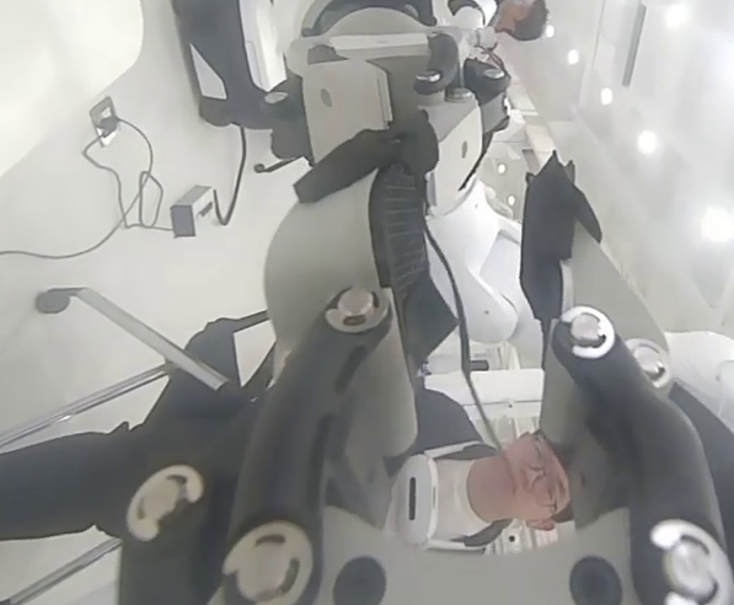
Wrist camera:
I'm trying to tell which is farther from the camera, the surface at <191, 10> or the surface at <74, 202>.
The more distant is the surface at <191, 10>.
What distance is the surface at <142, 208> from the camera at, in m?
Somewhere near 2.00 metres.
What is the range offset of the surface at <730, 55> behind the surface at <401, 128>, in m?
3.98 metres.
